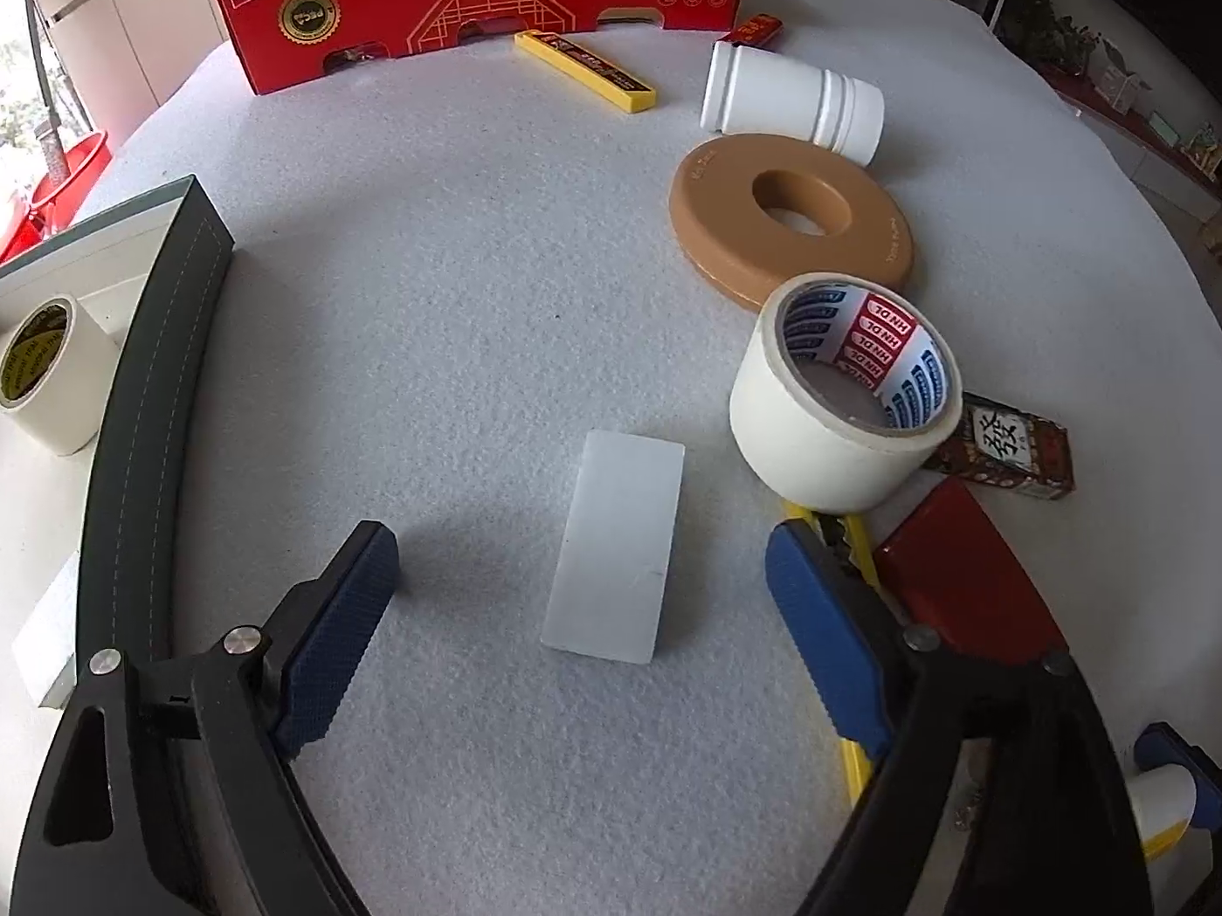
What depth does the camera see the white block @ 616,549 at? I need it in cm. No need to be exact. Roughly 12cm.
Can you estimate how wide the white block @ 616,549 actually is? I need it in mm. Roughly 24mm.
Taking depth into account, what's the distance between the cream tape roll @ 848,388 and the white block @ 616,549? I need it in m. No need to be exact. It comes to 0.08m.
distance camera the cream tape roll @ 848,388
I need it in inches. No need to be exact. Looks like 5in.
